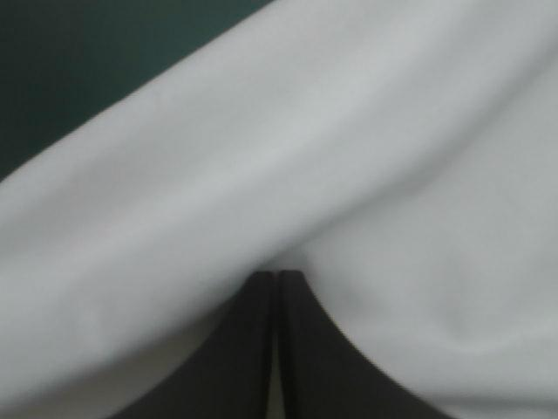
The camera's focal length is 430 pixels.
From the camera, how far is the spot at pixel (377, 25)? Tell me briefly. The camera is 116 mm from the spot at pixel (377, 25).
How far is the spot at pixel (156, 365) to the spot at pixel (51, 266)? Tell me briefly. 38 mm or so.
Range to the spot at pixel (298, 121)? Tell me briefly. It's roughly 114 mm from the lens.
